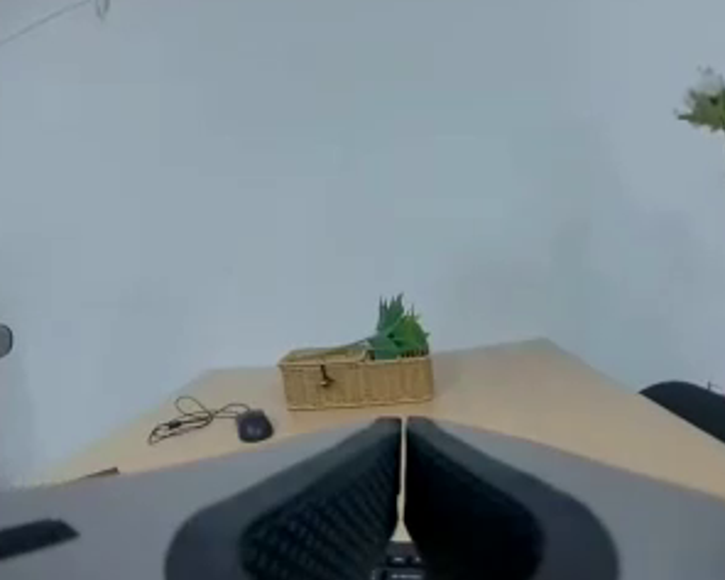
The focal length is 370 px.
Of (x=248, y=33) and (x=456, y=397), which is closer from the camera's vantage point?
(x=456, y=397)

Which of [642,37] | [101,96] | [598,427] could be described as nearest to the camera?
[598,427]

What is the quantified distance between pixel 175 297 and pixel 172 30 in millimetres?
887

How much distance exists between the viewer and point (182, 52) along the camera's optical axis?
99.4cm

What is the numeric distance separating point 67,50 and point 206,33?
660 mm

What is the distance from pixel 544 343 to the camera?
3.009ft

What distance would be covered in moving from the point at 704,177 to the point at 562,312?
2.132ft

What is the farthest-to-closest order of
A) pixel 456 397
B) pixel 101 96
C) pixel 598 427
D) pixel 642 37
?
pixel 101 96 > pixel 642 37 > pixel 456 397 > pixel 598 427

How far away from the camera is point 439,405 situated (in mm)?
681

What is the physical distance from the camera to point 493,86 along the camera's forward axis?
0.897 m

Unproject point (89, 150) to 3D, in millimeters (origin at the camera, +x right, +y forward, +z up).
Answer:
(-957, 1070, 453)

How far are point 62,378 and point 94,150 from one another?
2.732ft

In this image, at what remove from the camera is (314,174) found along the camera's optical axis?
986 millimetres

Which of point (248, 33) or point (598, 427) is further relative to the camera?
point (248, 33)

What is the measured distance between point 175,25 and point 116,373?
118.6 cm

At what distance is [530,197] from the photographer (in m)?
0.919

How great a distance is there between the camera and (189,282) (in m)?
1.065

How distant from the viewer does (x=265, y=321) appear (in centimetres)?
104.5

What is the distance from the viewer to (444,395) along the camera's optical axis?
728mm

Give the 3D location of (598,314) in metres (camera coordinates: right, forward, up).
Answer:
(0.662, 0.927, -0.084)

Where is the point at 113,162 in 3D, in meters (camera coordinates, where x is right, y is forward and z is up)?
(-0.834, 1.062, 0.399)

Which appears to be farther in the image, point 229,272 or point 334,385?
point 229,272

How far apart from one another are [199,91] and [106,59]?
46.1cm
